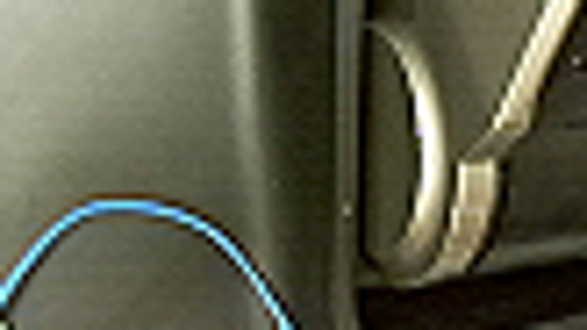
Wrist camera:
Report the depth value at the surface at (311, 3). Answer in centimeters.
27.5 cm.
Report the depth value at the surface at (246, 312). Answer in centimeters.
29.7 cm.
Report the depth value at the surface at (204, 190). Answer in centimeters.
29.1 cm.
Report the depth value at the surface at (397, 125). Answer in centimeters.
25.4 cm.
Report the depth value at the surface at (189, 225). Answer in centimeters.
28.6 cm.
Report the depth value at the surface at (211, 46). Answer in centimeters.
28.9 cm.
